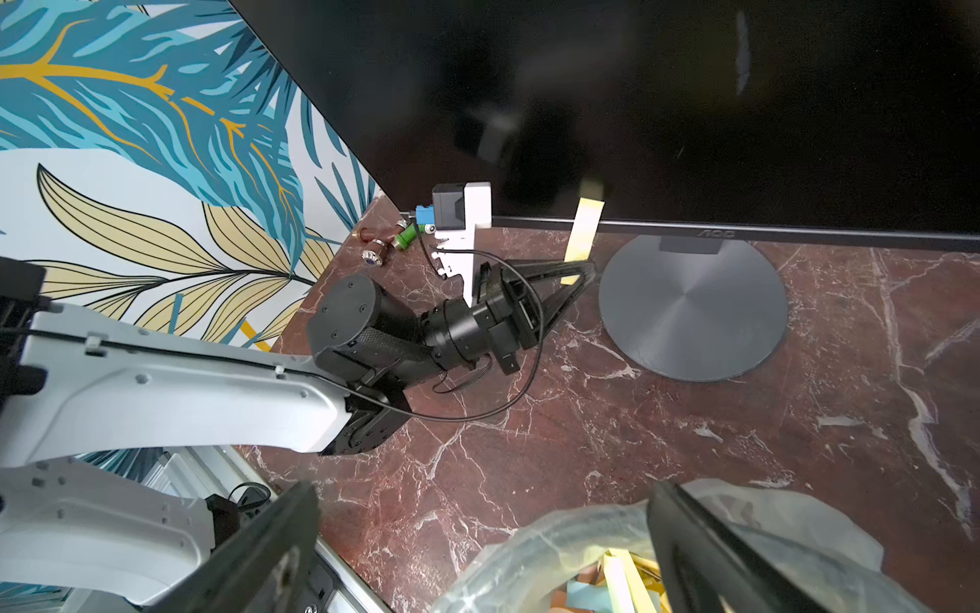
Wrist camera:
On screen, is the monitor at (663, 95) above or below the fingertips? above
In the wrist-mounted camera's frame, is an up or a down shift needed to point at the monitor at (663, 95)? up
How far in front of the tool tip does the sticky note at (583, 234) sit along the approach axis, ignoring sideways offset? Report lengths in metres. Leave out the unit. 0.244
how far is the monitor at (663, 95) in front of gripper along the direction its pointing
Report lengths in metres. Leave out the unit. 0.156
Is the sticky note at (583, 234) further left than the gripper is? no
